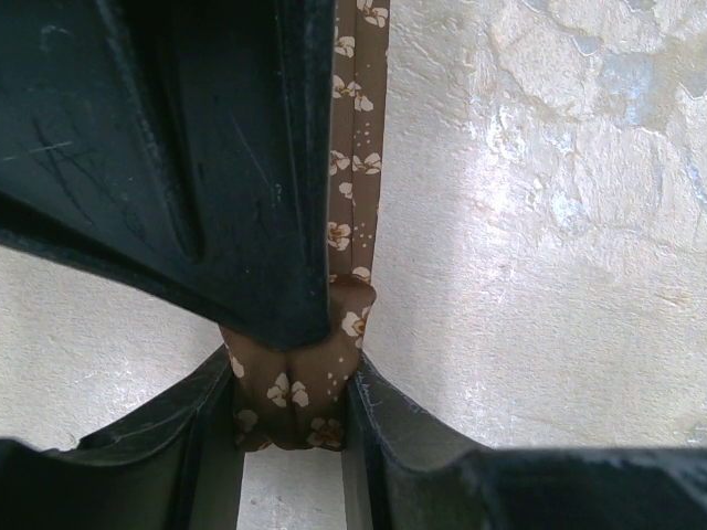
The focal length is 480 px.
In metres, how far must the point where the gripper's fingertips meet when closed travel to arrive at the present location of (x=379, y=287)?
0.033

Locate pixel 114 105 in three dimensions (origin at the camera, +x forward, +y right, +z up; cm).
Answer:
(6.4, -3.3, 2.2)

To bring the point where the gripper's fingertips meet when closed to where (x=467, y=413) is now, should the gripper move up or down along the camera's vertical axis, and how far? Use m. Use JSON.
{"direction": "down", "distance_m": 0.023}

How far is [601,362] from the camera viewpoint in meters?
0.161

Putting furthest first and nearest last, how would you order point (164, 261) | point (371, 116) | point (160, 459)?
1. point (371, 116)
2. point (164, 261)
3. point (160, 459)

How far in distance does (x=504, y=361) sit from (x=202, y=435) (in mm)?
109

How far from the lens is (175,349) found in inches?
5.93

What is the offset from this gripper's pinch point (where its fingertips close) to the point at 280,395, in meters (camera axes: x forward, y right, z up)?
(-0.038, 0.001, -0.005)

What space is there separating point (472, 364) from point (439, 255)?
0.037 metres

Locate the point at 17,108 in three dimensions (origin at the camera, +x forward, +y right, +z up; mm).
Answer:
(61, -45, 21)

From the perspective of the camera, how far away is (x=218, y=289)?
87mm

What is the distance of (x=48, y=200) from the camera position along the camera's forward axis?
68mm

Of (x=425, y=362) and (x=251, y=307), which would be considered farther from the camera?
(x=425, y=362)

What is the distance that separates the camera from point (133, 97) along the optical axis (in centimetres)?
6.3

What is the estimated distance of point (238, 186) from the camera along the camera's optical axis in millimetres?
77

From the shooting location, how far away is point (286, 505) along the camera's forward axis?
0.154 metres

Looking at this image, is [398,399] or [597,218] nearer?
[398,399]

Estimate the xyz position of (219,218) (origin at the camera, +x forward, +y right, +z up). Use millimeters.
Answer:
(79, -23, 8)

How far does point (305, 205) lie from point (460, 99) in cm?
9.8

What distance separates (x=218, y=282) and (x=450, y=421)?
10.3cm

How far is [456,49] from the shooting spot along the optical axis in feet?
0.514

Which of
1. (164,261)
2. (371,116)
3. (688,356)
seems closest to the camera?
(164,261)

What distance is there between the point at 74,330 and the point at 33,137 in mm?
104

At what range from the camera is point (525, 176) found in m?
0.159

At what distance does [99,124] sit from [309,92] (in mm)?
30

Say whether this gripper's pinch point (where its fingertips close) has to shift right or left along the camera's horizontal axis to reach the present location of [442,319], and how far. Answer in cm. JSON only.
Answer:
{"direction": "right", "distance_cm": 4.7}

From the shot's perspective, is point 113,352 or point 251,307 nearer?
point 251,307
